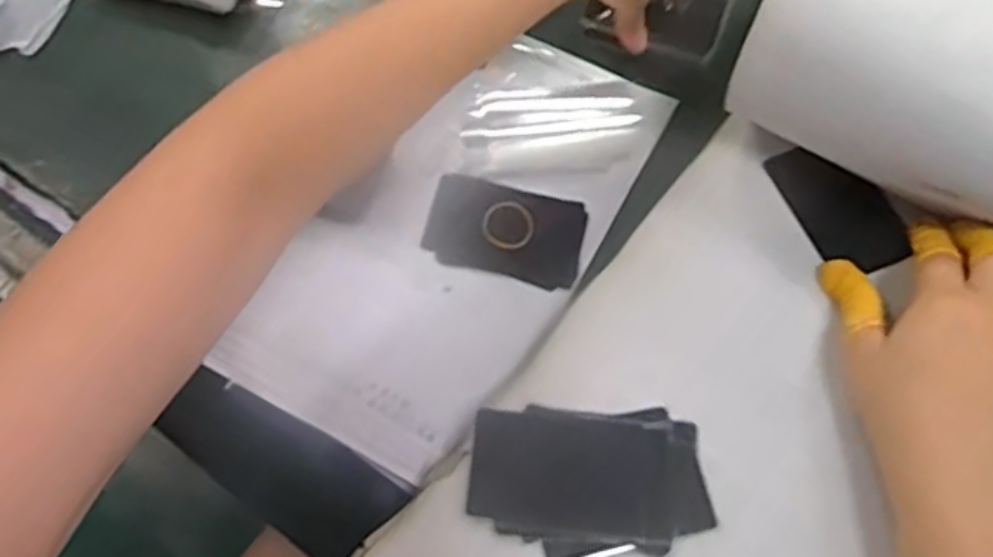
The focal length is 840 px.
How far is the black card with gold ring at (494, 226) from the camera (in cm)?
51.7
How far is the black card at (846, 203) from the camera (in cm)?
47.1
